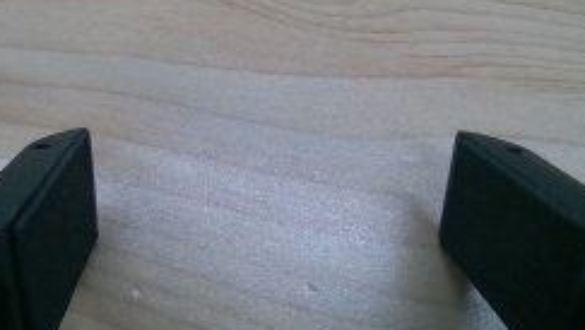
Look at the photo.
In camera coordinates, point (104,189) has a depth of 10.5 cm.
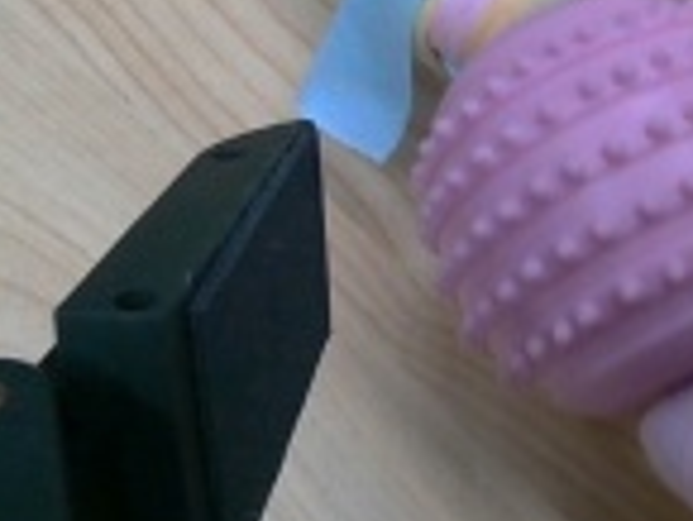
In camera coordinates, point (523,193) has a depth of 11.8 cm.
